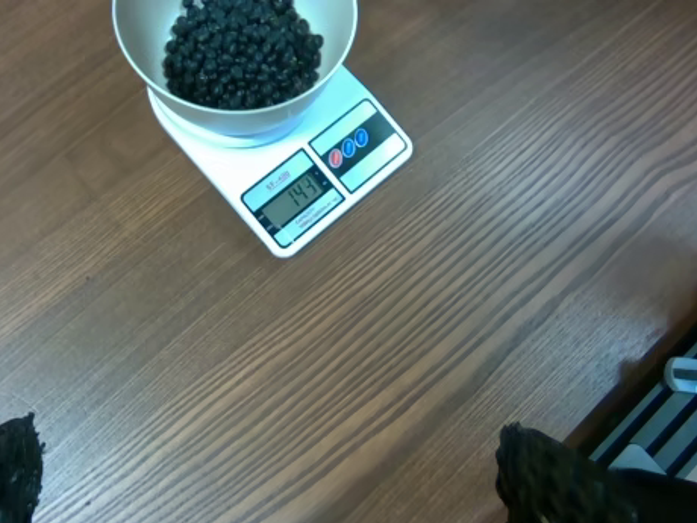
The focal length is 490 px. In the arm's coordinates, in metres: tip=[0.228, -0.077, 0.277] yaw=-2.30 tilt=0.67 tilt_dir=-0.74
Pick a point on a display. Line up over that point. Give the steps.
Display: pixel (303, 190)
Where the gripper would land: (273, 398)
Offset right in the picture: about 0.021 m
Offset up in the picture: about 0.164 m
Picture right, in the arm's axes = (cos(yaw), sin(yaw)) = (cos(-2.30), sin(-2.30)) = (-0.666, -0.746)
Picture up, in the arm's axes = (-sin(yaw), cos(yaw)) = (0.746, -0.666)
Move = offset right * picture right + offset up * picture up = 0.021 * (-0.666, -0.746) + 0.164 * (0.746, -0.666) = (0.108, -0.125) m
New position = tip + move = (0.228, -0.077) + (0.108, -0.125) = (0.336, -0.202) m
Distance to move = sqrt(0.108^2 + (-0.125)^2) = 0.165 m
Lined up before moving (within 0.02 m)? 0.165 >= 0.02, so no
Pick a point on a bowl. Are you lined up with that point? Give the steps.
Bowl: pixel (267, 120)
Where the gripper would land: (273, 398)
Offset right in the picture: about -0.008 m
Offset up in the picture: about 0.189 m
Picture right, in the arm's axes = (cos(yaw), sin(yaw)) = (cos(-2.30), sin(-2.30)) = (-0.666, -0.746)
Picture up, in the arm's axes = (-sin(yaw), cos(yaw)) = (0.746, -0.666)
Move = offset right * picture right + offset up * picture up = -0.008 * (-0.666, -0.746) + 0.189 * (0.746, -0.666) = (0.146, -0.120) m
New position = tip + move = (0.228, -0.077) + (0.146, -0.120) = (0.374, -0.197) m
Distance to move = sqrt(0.146^2 + (-0.120)^2) = 0.189 m
Lined up (within 0.02 m)? 0.189 >= 0.02, so no
